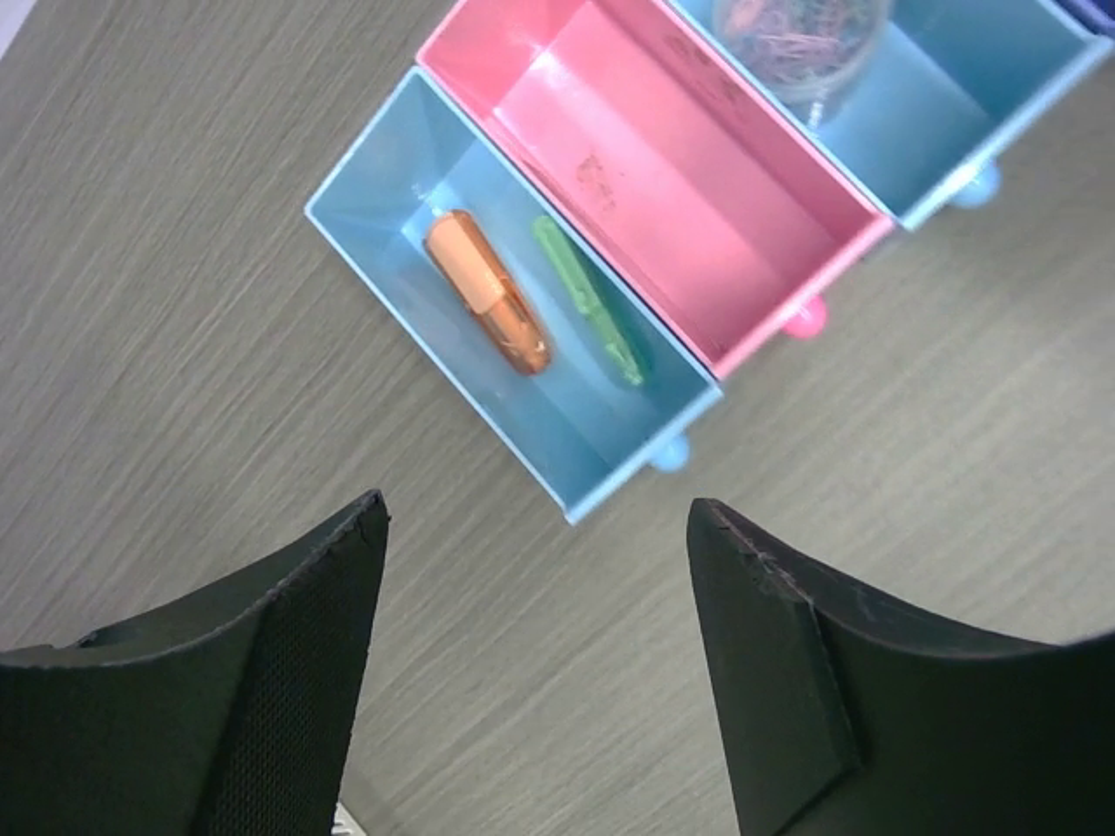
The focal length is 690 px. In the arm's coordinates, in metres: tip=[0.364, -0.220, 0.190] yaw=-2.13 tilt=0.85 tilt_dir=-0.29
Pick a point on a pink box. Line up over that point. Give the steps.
Pink box: at (668, 161)
Where the gripper would land: (625, 456)
Offset right in the image ≈ 0.006 m
Offset up in the image ≈ 0.123 m
Image right, in the arm's axes = (cos(yaw), sin(yaw)) = (cos(-2.13), sin(-2.13)) = (-0.531, -0.848)
Image up, in the arm's axes = (-sin(yaw), cos(yaw)) = (0.848, -0.531)
Move = offset right * image right + offset up * image up = 0.006 * (-0.531, -0.848) + 0.123 * (0.848, -0.531) = (0.101, -0.070) m
New position = tip + move = (0.364, -0.220) + (0.101, -0.070) = (0.465, -0.290) m
Distance to move = sqrt(0.101^2 + (-0.070)^2) = 0.123 m
Lined up before the move (within 0.02 m)? 0.123 >= 0.02, so no
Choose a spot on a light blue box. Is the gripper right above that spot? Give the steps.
Light blue box: at (582, 427)
Where the gripper would land: (625, 456)
Offset right in the image ≈ -0.033 m
Offset up in the image ≈ 0.004 m
Image right, in the arm's axes = (cos(yaw), sin(yaw)) = (cos(-2.13), sin(-2.13)) = (-0.531, -0.848)
Image up, in the arm's axes = (-sin(yaw), cos(yaw)) = (0.848, -0.531)
Move = offset right * image right + offset up * image up = -0.033 * (-0.531, -0.848) + 0.004 * (0.848, -0.531) = (0.021, 0.026) m
New position = tip + move = (0.364, -0.220) + (0.021, 0.026) = (0.385, -0.194) m
Distance to move = sqrt(0.021^2 + 0.026^2) = 0.033 m
Lined up (within 0.02 m)? 0.033 >= 0.02, so no
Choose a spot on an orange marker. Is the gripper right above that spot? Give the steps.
Orange marker: at (459, 248)
Where the gripper would land: (625, 456)
Offset right in the image ≈ -0.087 m
Offset up in the image ≈ 0.087 m
Image right, in the arm's axes = (cos(yaw), sin(yaw)) = (cos(-2.13), sin(-2.13)) = (-0.531, -0.848)
Image up, in the arm's axes = (-sin(yaw), cos(yaw)) = (0.848, -0.531)
Move = offset right * image right + offset up * image up = -0.087 * (-0.531, -0.848) + 0.087 * (0.848, -0.531) = (0.120, 0.028) m
New position = tip + move = (0.364, -0.220) + (0.120, 0.028) = (0.484, -0.192) m
Distance to move = sqrt(0.120^2 + 0.028^2) = 0.123 m
Lined up (within 0.02 m)? 0.123 >= 0.02, so no
